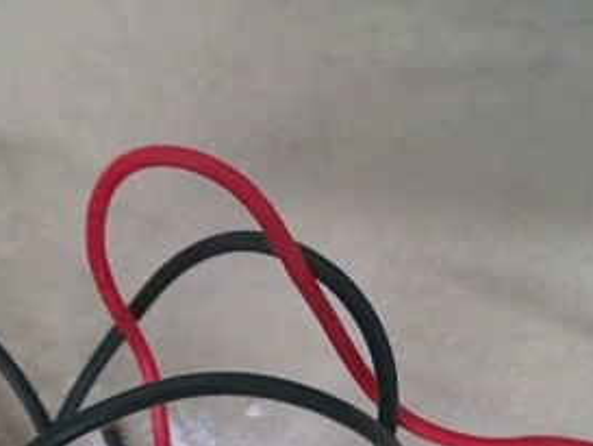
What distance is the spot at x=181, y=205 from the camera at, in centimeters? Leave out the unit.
17.8
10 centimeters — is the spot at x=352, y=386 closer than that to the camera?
nope
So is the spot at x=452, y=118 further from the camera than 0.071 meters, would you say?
yep
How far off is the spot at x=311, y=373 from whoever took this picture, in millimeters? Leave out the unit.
177
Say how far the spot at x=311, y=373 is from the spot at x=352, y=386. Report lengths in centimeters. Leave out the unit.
0.9
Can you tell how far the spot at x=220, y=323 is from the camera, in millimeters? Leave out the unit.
179
